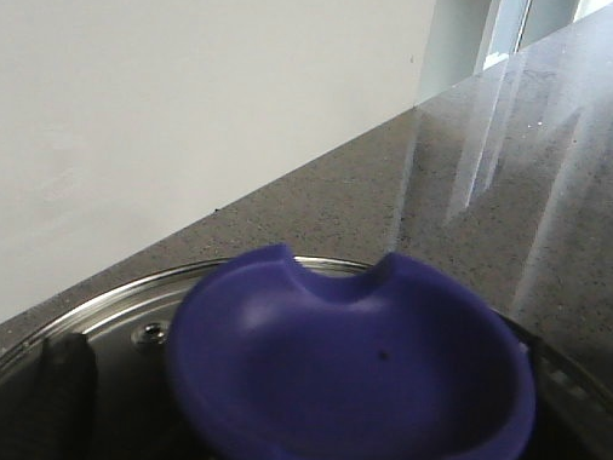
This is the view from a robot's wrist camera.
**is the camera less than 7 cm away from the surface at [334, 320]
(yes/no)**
no

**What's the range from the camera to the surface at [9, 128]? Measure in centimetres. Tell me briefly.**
I'd estimate 31.4 cm.

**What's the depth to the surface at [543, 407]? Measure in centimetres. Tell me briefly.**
Roughly 8.2 cm.

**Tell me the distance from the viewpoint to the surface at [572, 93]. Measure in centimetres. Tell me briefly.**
81.5 cm or so.

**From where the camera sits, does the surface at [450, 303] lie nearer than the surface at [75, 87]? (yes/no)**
yes

